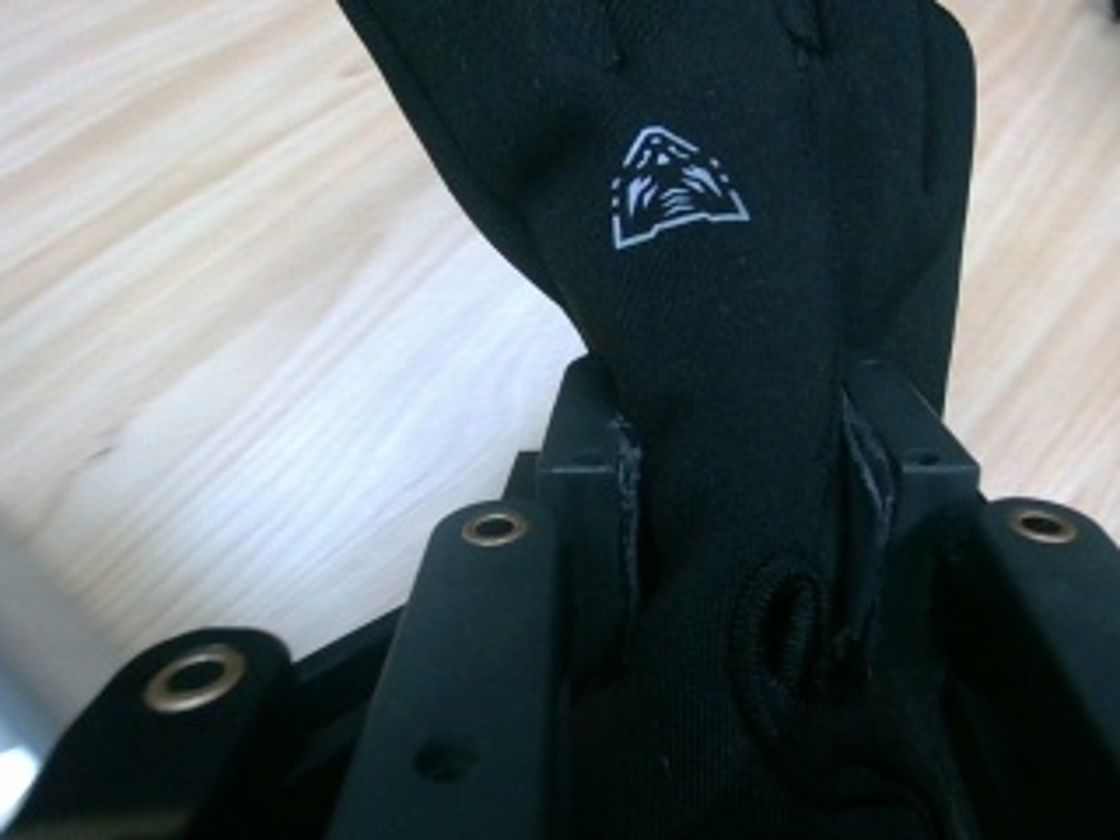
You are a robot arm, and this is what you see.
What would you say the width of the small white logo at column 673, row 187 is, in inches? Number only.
0.6
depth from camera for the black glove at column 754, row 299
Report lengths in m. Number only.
0.094
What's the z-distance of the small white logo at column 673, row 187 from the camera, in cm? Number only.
9.6
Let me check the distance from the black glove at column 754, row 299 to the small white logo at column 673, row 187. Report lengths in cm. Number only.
1.8
